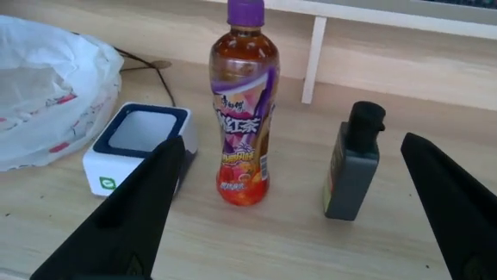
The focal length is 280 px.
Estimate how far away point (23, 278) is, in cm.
25.3
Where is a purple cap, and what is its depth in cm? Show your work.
Pixel: (246, 13)
Endpoints: (227, 13), (264, 13)
Size in pixels = 264 - 227 = 37 px
Physical size: about 2.8 cm
Depth = focal length * physical size / size in pixels = 280 * 2.8 / 37 = 21.2 cm
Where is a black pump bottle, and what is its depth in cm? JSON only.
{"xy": [352, 168], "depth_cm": 27.3}
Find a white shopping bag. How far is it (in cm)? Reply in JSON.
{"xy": [43, 86], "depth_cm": 49.3}
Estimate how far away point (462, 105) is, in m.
0.555
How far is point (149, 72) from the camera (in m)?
0.584
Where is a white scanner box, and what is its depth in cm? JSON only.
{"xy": [138, 147], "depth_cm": 31.0}
